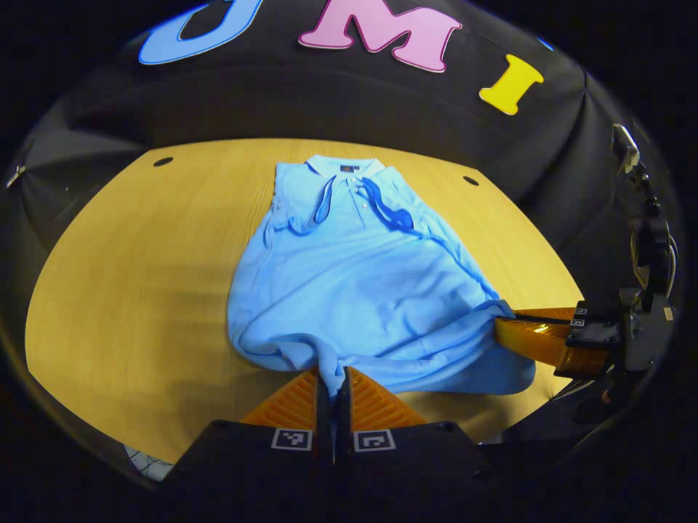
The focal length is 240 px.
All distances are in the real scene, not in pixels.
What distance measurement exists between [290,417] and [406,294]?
0.665 ft

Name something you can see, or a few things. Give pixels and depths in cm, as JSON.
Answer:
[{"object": "wooden table", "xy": [141, 290], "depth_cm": 19.0}, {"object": "light blue polo shirt", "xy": [352, 276], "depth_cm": 26.1}]

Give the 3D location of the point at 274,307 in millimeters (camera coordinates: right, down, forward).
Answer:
(-72, 50, 215)

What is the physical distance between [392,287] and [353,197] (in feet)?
0.629

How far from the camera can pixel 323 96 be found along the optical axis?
42.7 centimetres

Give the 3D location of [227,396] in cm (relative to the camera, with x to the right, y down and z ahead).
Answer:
(-10.3, 13.0, 14.8)

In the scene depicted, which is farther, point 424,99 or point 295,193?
point 424,99

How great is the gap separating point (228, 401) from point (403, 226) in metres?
0.317

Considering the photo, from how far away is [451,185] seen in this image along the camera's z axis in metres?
0.518

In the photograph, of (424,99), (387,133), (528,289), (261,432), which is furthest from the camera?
(387,133)

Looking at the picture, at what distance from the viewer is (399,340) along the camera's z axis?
21.5cm

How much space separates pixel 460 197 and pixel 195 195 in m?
0.539

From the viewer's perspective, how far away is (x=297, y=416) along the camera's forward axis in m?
0.078

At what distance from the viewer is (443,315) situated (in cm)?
24.2

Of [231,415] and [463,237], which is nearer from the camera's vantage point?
[231,415]

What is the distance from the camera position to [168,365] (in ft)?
0.488

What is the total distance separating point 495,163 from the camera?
64.7 centimetres

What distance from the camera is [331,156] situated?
50.0 cm
